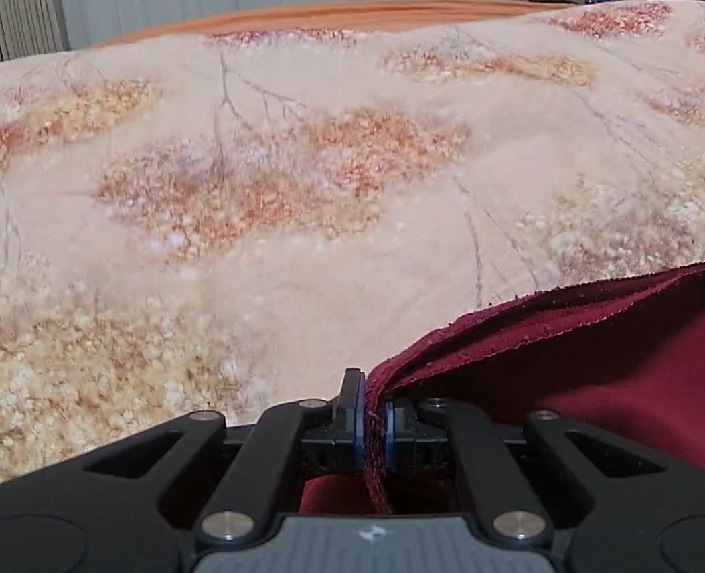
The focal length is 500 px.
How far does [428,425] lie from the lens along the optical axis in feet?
0.345

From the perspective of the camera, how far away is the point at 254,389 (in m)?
0.231

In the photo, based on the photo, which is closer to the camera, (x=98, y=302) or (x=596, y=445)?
(x=596, y=445)

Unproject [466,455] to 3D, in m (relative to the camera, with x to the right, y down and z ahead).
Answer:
(0.019, 0.028, 0.078)

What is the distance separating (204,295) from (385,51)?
393 millimetres

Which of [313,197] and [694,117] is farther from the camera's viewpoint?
[694,117]

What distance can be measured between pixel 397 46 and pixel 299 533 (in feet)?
1.905

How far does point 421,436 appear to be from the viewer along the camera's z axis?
101 mm

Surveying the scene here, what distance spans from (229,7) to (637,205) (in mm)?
2352

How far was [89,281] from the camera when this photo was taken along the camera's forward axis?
26.9cm

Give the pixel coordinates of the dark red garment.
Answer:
(637, 399)

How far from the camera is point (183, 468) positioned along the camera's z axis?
0.074 meters

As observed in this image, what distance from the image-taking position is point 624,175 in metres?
0.362

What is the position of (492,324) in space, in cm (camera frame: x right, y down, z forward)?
(4.8, 1.3, 16.8)

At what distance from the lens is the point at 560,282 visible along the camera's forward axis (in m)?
0.279

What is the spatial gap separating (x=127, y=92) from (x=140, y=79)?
0.033 meters

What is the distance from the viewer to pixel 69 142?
370 millimetres

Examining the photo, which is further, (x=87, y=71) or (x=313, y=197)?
(x=87, y=71)
